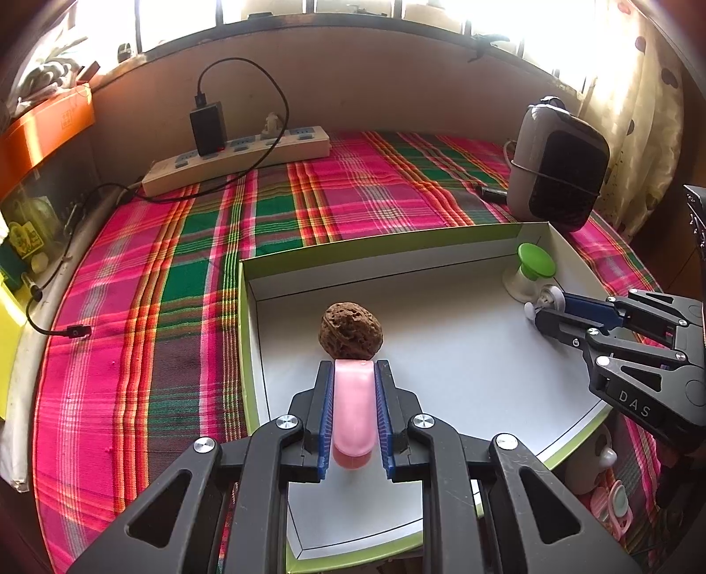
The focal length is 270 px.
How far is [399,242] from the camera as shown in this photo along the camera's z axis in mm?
162

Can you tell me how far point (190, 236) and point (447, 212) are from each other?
0.791 feet

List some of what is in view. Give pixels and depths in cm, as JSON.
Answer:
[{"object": "wheel", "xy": [547, 300], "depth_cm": 15.2}, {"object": "grey-black heater", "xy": [556, 164], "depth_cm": 18.0}, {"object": "brown walnut", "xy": [351, 331], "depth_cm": 12.5}]

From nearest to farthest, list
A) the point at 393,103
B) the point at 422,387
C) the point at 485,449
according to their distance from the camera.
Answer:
1. the point at 485,449
2. the point at 422,387
3. the point at 393,103

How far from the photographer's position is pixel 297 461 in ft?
0.209

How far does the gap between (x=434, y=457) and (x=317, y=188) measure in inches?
10.12

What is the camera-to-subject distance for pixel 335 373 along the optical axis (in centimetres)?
11.4

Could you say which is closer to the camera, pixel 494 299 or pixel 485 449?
pixel 485 449

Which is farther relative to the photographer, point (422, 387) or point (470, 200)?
point (470, 200)

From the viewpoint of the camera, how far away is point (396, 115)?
0.394 metres

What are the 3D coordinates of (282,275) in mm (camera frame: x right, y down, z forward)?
(-41, -15, 155)

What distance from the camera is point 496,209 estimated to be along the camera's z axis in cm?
25.8

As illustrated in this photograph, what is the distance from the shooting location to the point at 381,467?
0.108 m

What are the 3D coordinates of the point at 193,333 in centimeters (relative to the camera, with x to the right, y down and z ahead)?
(-10.1, 2.1, 15.0)

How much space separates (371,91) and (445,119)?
0.155m

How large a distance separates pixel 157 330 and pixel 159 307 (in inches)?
0.82

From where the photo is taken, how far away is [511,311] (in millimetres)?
168

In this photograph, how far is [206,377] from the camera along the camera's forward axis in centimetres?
13.4
